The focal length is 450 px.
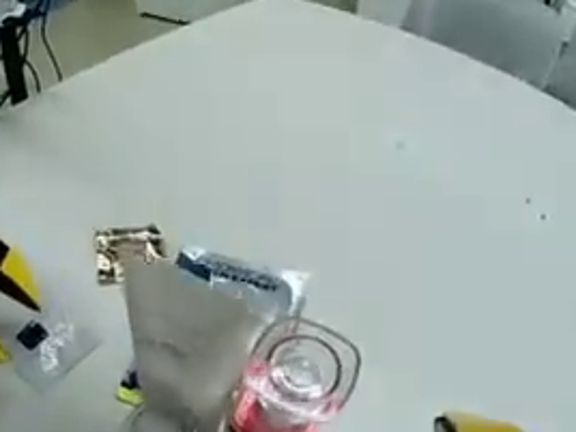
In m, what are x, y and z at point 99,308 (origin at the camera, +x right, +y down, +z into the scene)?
(-0.148, 0.075, 0.334)

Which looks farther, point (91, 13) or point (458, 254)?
point (91, 13)

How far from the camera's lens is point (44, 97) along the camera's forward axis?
0.565 metres

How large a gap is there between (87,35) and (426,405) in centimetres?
289.5

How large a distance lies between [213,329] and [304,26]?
895 mm

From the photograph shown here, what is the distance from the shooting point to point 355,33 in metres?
0.947

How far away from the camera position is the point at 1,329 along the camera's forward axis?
0.296 metres

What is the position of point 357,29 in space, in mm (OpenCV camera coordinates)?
(178, -423, 975)

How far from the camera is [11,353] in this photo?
0.285 meters

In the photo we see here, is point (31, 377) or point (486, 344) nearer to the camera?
point (31, 377)

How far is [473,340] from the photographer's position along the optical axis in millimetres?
382

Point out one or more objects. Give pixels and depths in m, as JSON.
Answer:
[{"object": "pink-based jar", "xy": [286, 398], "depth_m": 0.151}, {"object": "tall white tube", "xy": [190, 327], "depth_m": 0.157}]

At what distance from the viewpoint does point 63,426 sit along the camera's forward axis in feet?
0.841

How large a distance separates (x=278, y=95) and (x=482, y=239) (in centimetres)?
35.0

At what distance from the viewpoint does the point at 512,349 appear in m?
0.381

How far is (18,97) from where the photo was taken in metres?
0.709

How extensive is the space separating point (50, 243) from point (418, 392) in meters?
0.346

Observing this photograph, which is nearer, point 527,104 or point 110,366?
point 110,366
